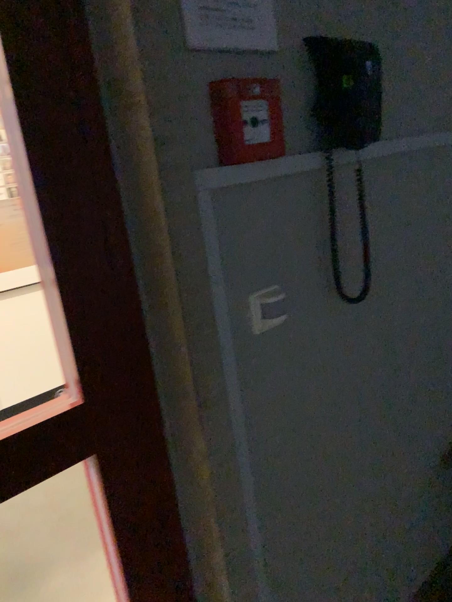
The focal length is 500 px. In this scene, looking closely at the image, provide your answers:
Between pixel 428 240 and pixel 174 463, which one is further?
pixel 428 240

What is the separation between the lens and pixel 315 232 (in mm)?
1069

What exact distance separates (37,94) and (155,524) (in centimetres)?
74

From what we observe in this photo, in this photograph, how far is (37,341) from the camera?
3.58 metres

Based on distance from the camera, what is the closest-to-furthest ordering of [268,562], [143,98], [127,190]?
[143,98], [127,190], [268,562]

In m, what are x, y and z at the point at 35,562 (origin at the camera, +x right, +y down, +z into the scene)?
(-0.76, 1.07, 2.01)

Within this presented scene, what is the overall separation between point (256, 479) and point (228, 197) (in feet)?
1.86

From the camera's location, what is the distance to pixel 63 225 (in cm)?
73

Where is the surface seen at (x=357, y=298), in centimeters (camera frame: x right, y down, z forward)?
(32, 1, 121)

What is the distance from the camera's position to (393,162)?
1.30m

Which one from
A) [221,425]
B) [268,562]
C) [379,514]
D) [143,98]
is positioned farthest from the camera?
[379,514]

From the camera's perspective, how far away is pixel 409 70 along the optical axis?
1.31 m

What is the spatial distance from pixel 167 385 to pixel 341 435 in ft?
1.82

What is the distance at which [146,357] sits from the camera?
856 mm

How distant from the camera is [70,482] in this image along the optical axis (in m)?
2.47

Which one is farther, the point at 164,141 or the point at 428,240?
the point at 428,240

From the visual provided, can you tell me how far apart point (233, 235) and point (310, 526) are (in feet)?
2.37

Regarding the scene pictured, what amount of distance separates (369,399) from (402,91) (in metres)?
0.81

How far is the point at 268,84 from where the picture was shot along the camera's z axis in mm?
891

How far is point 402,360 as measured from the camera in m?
1.40

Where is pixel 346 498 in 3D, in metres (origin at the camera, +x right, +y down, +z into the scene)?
(0.31, 0.52, 1.27)

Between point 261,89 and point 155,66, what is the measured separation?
23 cm

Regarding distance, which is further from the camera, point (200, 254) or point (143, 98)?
point (200, 254)
